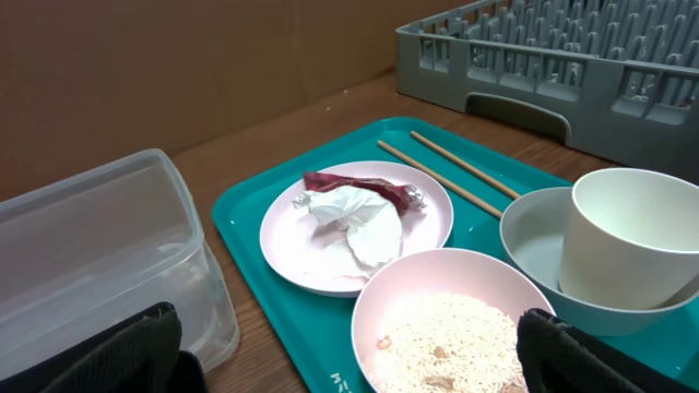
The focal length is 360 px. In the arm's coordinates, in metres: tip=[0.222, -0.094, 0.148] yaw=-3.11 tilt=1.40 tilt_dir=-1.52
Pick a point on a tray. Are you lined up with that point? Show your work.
Tray: at (247, 218)
Where the gripper would land, going straight down: below the image
Offset right in the image ≈ -0.137 m
Offset up in the image ≈ 0.250 m
Image right, in the arm's axes = (cos(yaw), sin(yaw)) = (cos(-3.11), sin(-3.11)) = (-1.000, -0.032)
Image up, in the arm's axes = (-sin(yaw), cos(yaw)) = (0.032, -1.000)
Move = offset right × image right + offset up × image up = -0.137 × (-1.000, -0.032) + 0.250 × (0.032, -1.000) = (0.145, -0.246) m
New position = tip + move = (0.222, -0.094) + (0.145, -0.246) = (0.367, -0.340) m
Length of the move = √(0.145² + (-0.246)²) = 0.286 m
Lined up (within 0.02 m)? 0.286 ≥ 0.02, so no
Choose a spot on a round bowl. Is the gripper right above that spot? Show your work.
Round bowl: at (378, 286)
Where the gripper would land, going straight down: below the image
Offset right in the image ≈ 0.004 m
Offset up in the image ≈ 0.110 m
Image right, in the arm's axes = (cos(yaw), sin(yaw)) = (cos(-3.11), sin(-3.11)) = (-1.000, -0.032)
Image up, in the arm's axes = (-sin(yaw), cos(yaw)) = (0.032, -1.000)
Move = offset right × image right + offset up × image up = 0.004 × (-1.000, -0.032) + 0.110 × (0.032, -1.000) = (0.000, -0.110) m
New position = tip + move = (0.222, -0.094) + (0.000, -0.110) = (0.222, -0.204) m
Length of the move = √(0.000² + (-0.110)²) = 0.110 m
Lined up (within 0.02 m)? 0.110 ≥ 0.02, so no
